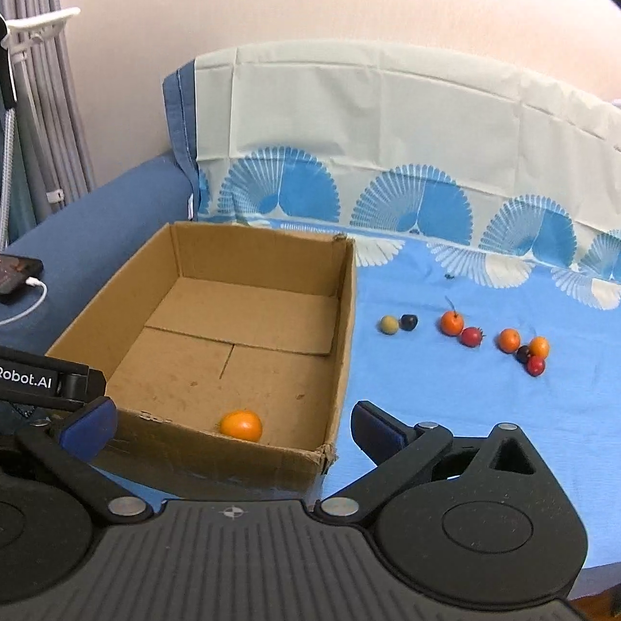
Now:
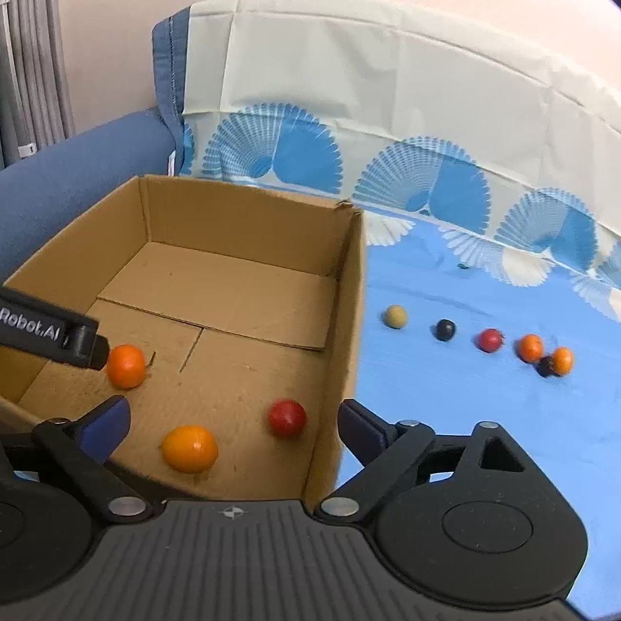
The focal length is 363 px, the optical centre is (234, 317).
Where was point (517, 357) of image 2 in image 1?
[498, 348]
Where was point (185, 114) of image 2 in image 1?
[199, 160]
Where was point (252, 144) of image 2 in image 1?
[260, 184]
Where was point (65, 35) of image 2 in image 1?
[78, 83]
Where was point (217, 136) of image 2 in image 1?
[228, 179]
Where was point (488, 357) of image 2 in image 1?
[471, 351]
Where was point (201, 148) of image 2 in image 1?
[215, 190]
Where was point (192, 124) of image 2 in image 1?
[206, 170]
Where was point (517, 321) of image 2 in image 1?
[499, 318]
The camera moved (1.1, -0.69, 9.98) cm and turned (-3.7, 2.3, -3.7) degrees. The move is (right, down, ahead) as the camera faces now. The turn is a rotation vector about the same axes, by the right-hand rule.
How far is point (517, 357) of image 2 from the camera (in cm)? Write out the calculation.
Match in image 1: (498, 348)
Lens distortion: too large to triangulate
Estimated depth ≈ 36.1 cm
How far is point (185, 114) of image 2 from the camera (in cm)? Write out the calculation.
Match in image 1: (199, 160)
Lens distortion: too large to triangulate
Estimated depth ≈ 62.1 cm
